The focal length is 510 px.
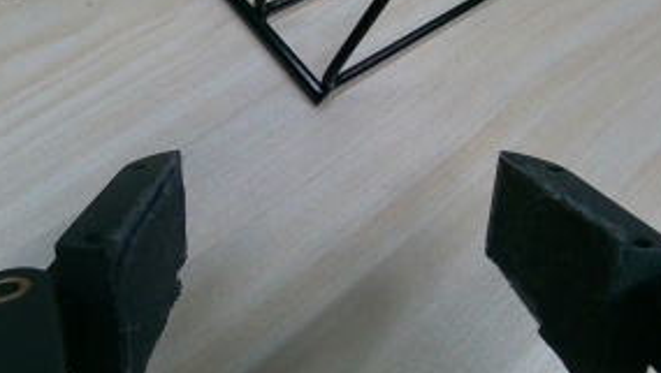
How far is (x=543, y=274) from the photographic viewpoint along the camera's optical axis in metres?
0.087

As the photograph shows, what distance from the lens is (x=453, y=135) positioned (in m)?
0.151

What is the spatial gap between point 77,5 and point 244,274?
0.316ft

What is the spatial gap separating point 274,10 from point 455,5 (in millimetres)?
63

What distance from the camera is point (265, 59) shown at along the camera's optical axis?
0.149 meters

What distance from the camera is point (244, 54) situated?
0.148 metres

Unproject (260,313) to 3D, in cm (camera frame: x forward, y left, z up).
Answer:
(12.1, 1.7, -3.0)

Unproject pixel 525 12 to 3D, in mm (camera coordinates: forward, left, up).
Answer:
(176, -67, 61)

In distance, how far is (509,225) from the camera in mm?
96

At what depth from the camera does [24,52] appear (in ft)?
0.443

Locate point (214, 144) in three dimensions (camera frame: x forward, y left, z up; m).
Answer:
(0.135, 0.032, 0.011)

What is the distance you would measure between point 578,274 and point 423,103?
8.5 centimetres

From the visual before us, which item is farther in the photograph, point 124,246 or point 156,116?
point 156,116

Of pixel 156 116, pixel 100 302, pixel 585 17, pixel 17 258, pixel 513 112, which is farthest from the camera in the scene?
pixel 585 17

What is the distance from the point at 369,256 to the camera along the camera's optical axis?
13.2 cm

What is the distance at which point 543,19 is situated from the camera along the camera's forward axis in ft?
0.577

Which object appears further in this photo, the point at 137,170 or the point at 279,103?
the point at 279,103

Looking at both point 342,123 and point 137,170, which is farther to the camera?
point 342,123

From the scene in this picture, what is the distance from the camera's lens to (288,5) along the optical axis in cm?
15.8

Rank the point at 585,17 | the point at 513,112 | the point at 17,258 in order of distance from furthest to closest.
the point at 585,17 > the point at 513,112 > the point at 17,258

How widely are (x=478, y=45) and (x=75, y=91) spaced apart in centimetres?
12.5

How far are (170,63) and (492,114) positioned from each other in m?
0.098

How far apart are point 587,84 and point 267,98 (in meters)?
0.105
